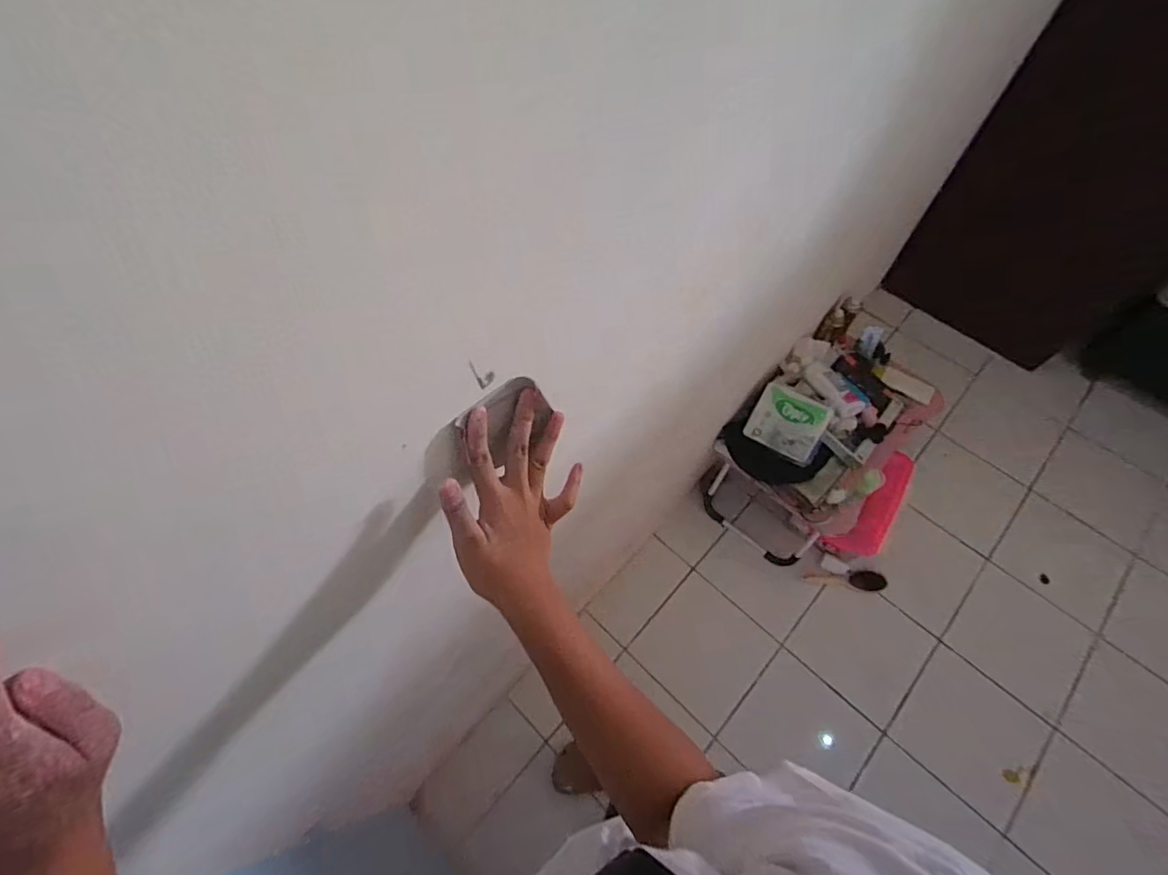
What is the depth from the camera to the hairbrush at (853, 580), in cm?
148.9
